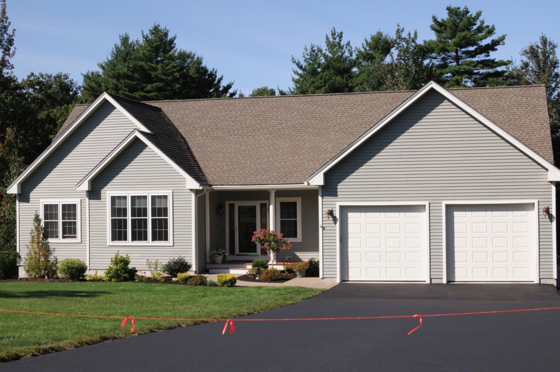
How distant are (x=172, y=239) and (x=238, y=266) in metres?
2.49

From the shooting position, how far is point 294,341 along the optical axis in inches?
444

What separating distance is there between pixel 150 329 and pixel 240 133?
14.1 m

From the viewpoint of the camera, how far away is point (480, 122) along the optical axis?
19.5m

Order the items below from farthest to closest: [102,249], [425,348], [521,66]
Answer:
1. [521,66]
2. [102,249]
3. [425,348]

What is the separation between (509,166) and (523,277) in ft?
10.7

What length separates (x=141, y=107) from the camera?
2572 cm

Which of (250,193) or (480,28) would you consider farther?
(480,28)

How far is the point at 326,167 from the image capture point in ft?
65.6

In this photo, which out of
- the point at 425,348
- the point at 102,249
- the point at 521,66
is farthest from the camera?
the point at 521,66

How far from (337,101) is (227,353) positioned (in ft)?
56.9

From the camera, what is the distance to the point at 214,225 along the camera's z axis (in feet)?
80.7

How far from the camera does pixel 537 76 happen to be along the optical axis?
43.7 m

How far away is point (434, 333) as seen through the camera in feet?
39.0

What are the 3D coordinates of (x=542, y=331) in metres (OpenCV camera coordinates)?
(4.83, 2.68, 12.07)

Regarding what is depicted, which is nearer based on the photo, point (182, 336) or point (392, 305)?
point (182, 336)

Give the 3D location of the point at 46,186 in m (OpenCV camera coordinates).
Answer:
(-8.82, 0.02, 24.75)

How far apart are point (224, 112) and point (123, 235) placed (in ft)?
22.6

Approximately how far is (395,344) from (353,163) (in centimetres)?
978

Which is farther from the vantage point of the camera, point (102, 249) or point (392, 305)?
point (102, 249)

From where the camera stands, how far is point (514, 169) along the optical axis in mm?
19266

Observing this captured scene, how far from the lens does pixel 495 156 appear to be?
1939 centimetres

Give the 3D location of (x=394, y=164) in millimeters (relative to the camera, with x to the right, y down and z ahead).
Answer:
(3491, -654, 19938)
